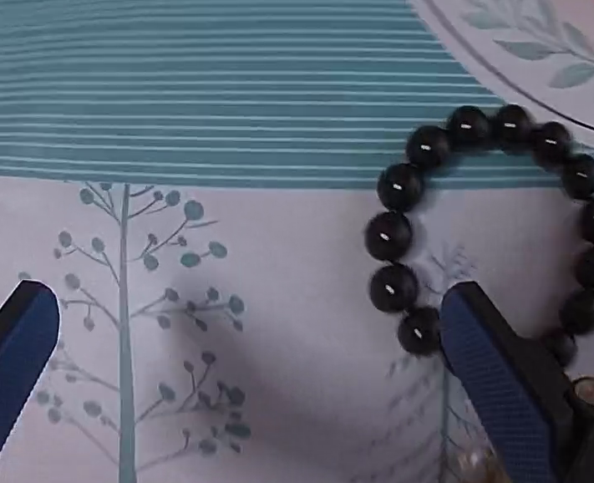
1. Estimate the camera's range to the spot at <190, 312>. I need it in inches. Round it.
7 in
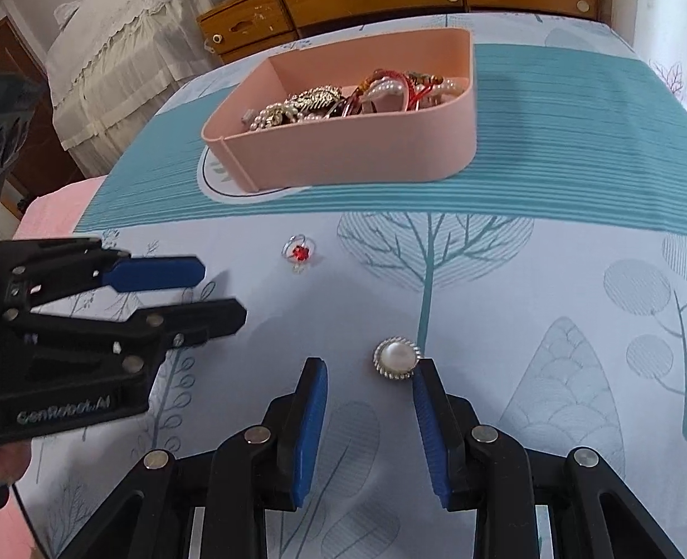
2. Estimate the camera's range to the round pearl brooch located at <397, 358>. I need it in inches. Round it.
6 in
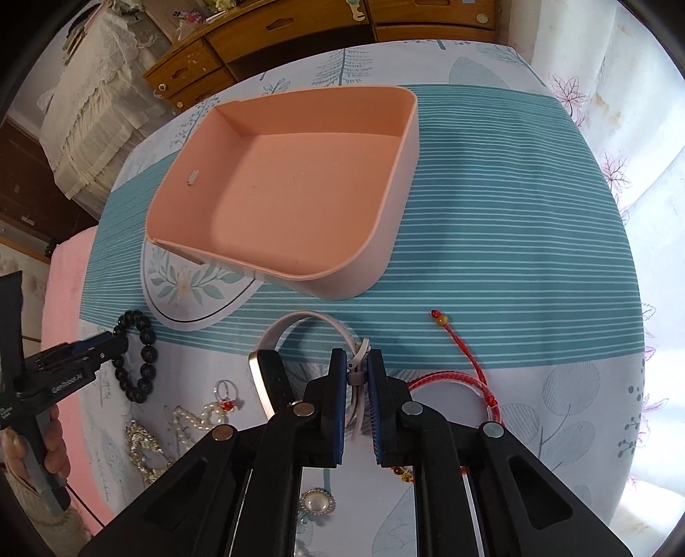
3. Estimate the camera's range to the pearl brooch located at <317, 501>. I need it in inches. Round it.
6 in
